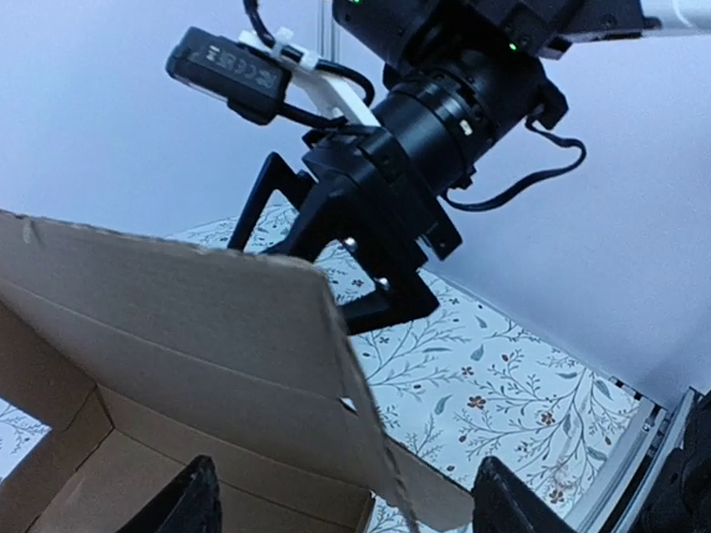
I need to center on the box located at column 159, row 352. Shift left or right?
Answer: Left
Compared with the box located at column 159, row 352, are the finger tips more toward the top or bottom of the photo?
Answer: Bottom
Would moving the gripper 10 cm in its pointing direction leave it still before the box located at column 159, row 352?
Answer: No
